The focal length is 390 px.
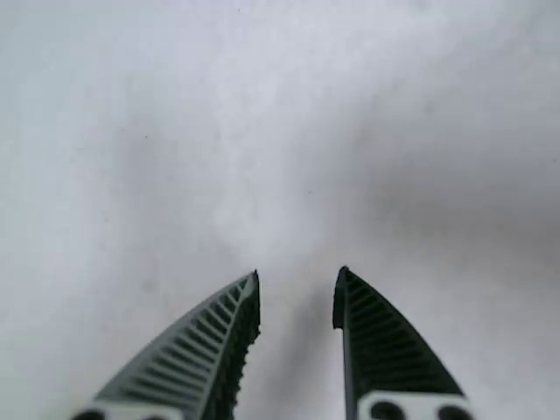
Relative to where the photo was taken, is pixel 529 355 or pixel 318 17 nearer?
pixel 529 355

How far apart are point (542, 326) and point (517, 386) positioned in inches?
0.76

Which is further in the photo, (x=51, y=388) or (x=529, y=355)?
(x=51, y=388)

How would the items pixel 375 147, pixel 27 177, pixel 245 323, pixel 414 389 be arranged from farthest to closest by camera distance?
pixel 27 177, pixel 375 147, pixel 245 323, pixel 414 389

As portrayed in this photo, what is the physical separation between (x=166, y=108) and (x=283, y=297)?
99mm

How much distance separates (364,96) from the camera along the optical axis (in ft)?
0.501

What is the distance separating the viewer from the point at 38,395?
165 mm

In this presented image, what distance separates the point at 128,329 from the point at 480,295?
0.131m

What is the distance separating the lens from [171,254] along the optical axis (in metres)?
0.162

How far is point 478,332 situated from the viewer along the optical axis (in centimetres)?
12.4

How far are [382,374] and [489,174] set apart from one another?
0.083 metres

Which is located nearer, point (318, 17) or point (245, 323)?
point (245, 323)

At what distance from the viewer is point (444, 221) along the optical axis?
13.4 centimetres

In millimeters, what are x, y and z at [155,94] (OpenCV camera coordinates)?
(-56, -53, 182)

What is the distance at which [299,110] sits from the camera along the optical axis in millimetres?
159

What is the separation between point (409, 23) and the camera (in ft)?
0.503

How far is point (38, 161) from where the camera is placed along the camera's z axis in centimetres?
19.3

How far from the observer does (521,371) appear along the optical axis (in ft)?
0.389

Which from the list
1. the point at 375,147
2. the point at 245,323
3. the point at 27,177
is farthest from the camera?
the point at 27,177

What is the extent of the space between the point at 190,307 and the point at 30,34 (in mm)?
177

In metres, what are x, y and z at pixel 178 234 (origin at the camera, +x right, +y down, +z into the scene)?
(-0.041, 0.010, 0.163)

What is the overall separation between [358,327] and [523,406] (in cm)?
6.1

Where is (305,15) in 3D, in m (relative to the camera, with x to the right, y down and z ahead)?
(0.012, -0.082, 0.168)
